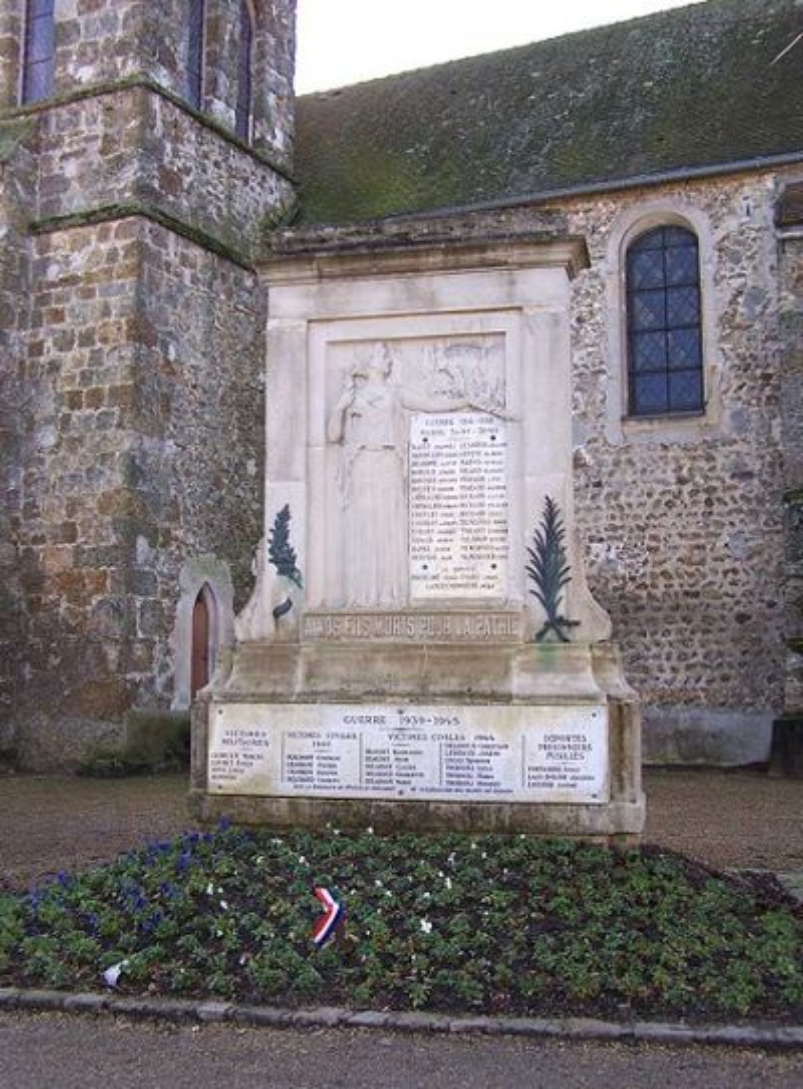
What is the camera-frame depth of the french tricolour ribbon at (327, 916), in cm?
504.3
